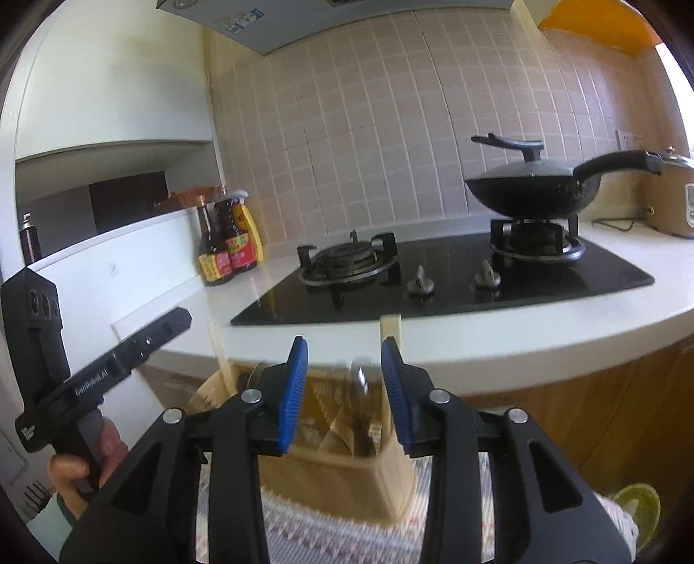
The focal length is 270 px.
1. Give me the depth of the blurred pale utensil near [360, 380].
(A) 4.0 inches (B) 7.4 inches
(B) 7.4 inches
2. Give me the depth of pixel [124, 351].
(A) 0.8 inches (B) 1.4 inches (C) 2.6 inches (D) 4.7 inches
(D) 4.7 inches
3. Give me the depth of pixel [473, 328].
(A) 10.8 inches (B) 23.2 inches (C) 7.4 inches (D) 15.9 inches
(A) 10.8 inches
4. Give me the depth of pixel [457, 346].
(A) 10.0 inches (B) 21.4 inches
(A) 10.0 inches
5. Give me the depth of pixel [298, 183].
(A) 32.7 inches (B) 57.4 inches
(A) 32.7 inches
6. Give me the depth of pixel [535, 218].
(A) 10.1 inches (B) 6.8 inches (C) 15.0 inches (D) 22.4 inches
(C) 15.0 inches
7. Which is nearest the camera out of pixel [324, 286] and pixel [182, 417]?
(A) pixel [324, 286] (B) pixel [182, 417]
(B) pixel [182, 417]
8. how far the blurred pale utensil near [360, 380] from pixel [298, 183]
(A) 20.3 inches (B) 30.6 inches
(B) 30.6 inches
